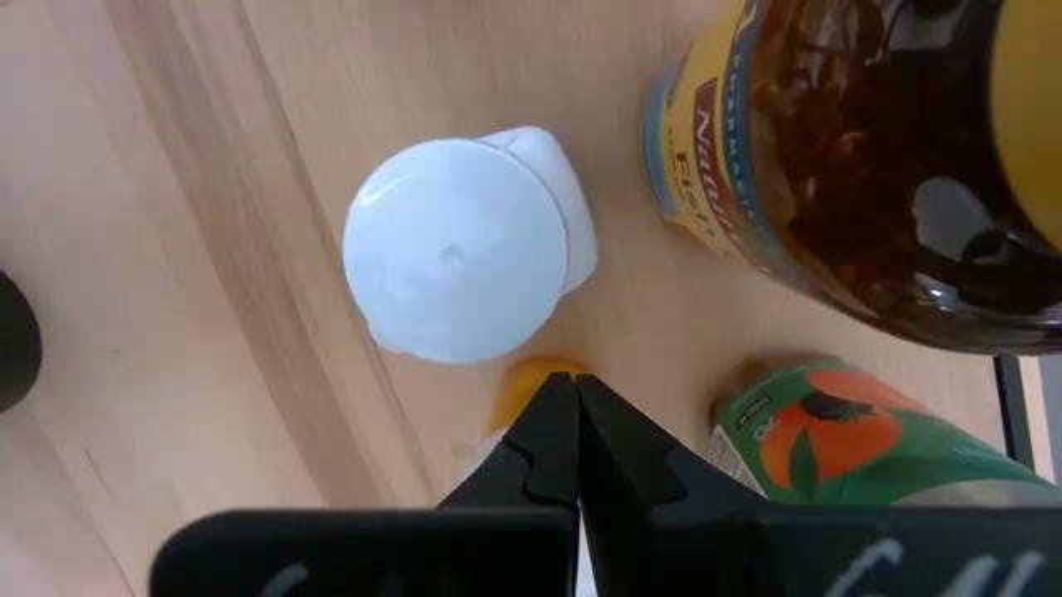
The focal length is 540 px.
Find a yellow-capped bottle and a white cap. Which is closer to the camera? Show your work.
Yellow-capped bottle: pixel (853, 121), depth: about 6.2 cm
White cap: pixel (455, 237), depth: about 9.2 cm
Comparison: 6.2 < 9.2
Closer to the camera: yellow-capped bottle
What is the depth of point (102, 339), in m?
0.239
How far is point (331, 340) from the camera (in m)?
0.234
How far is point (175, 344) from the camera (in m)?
0.238
